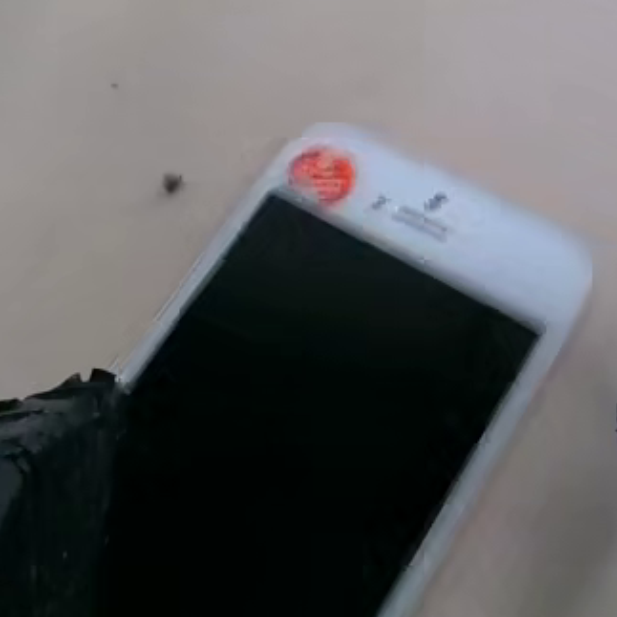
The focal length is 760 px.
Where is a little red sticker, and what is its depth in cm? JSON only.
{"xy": [321, 170], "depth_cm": 12.8}
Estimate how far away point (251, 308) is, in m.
0.120
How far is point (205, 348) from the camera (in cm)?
11.8
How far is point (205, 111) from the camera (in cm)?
13.3
